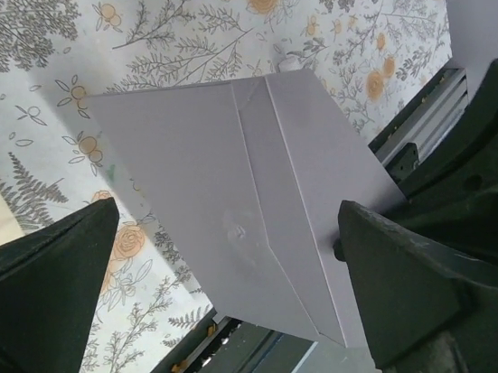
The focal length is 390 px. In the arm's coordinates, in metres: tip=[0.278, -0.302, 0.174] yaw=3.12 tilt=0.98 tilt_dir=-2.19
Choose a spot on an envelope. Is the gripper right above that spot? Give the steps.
Envelope: pixel (247, 155)
Going straight down, the gripper lands at: (78, 166)
Gap right in the picture ≈ 0.033 m
Gap up in the picture ≈ 0.017 m
Picture right, in the arm's axes = (cos(yaw), sin(yaw)) = (cos(3.12), sin(3.12)) = (-1.000, 0.022)
Picture up, in the arm's axes = (-sin(yaw), cos(yaw)) = (-0.022, -1.000)
Move = gap right × picture right + gap up × picture up = 0.033 × (-1.000, 0.022) + 0.017 × (-0.022, -1.000) = (-0.033, -0.016) m
Goal = tip + move = (0.278, -0.302) + (-0.033, -0.016) = (0.245, -0.318) m
Length of the move = √((-0.033)² + (-0.016)²) = 0.037 m
Lined up (within 0.02 m)? 0.037 ≥ 0.02, so no
